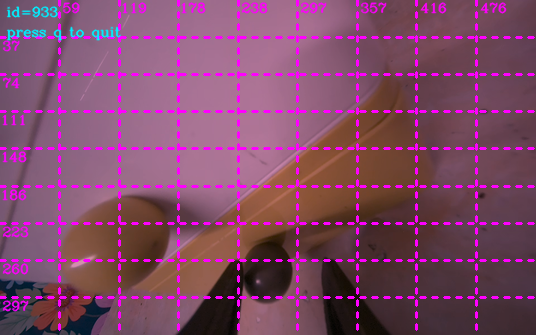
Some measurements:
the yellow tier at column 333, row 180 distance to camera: 3.0 in
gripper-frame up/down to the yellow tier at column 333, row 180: Up 1.9 in
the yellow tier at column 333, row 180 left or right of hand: Right
